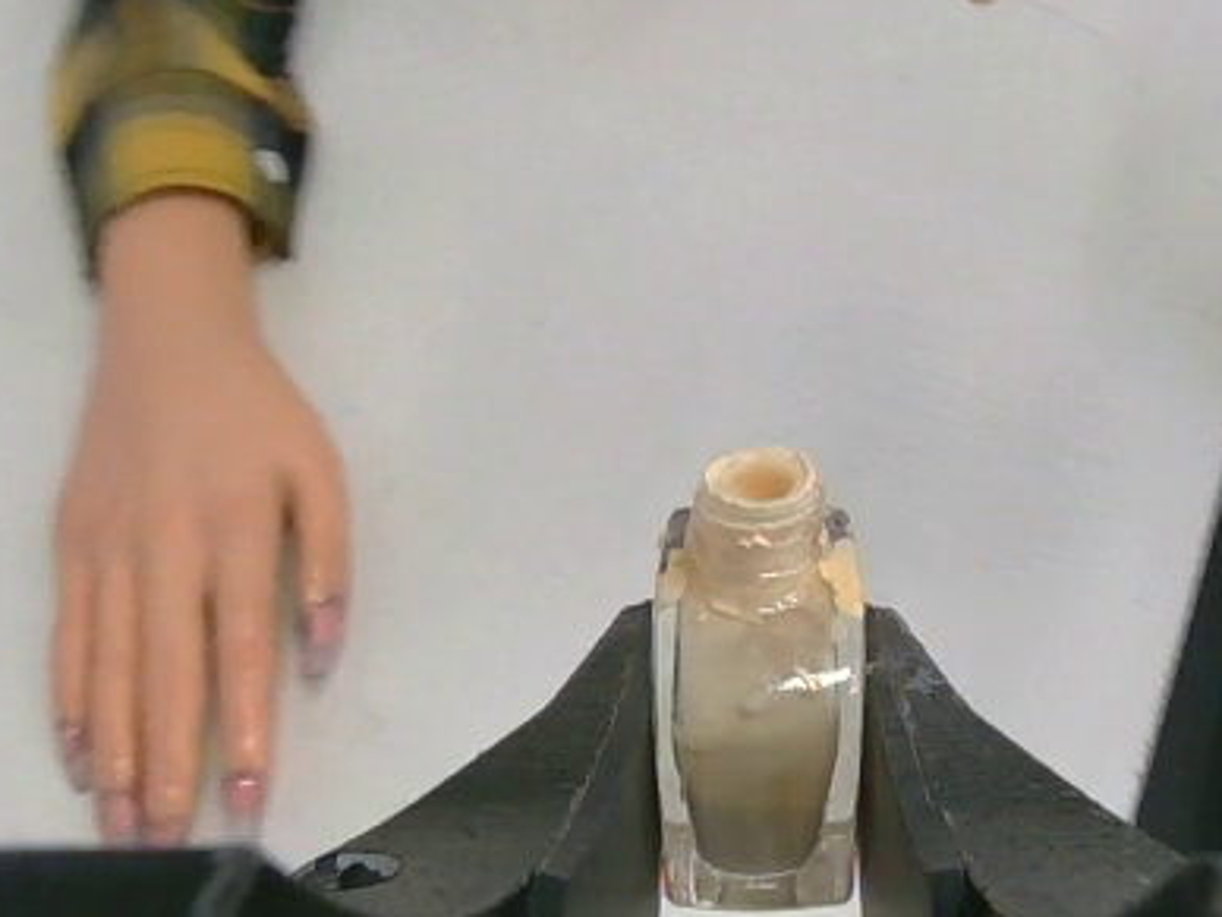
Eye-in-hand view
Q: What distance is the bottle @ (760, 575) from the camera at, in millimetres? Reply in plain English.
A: The depth of the bottle @ (760, 575) is 117 millimetres.
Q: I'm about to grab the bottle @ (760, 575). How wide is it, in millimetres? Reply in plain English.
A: Measured across, the bottle @ (760, 575) comes to 19 millimetres.
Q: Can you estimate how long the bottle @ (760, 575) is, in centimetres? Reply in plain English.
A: The length of the bottle @ (760, 575) is about 4.6 centimetres.
